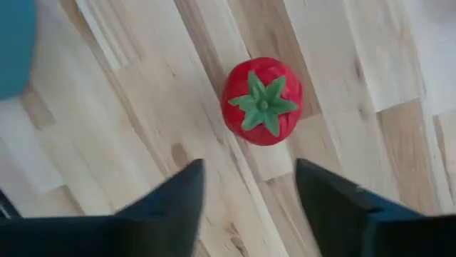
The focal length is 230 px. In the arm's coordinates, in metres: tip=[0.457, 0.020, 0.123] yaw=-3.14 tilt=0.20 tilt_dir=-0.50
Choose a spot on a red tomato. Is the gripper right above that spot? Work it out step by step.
Red tomato: at (266, 108)
Going straight down, the gripper lands at: (261, 132)
Offset right in the picture: about 0.003 m
Offset up in the picture: about 0.018 m
Picture right, in the arm's axes = (cos(yaw), sin(yaw)) = (cos(-3.14), sin(-3.14)) = (-1.000, -0.002)
Picture up, in the arm's axes = (-sin(yaw), cos(yaw)) = (0.002, -1.000)
Move = offset right * picture right + offset up * picture up = 0.003 * (-1.000, -0.002) + 0.018 * (0.002, -1.000) = (-0.003, -0.018) m
Goal = tip + move = (0.457, 0.020) + (-0.003, -0.018) = (0.454, 0.002) m
Length of the move = sqrt((-0.003)^2 + (-0.018)^2) = 0.018 m
Lined up (within 0.02 m)? 0.018 < 0.02, so yes
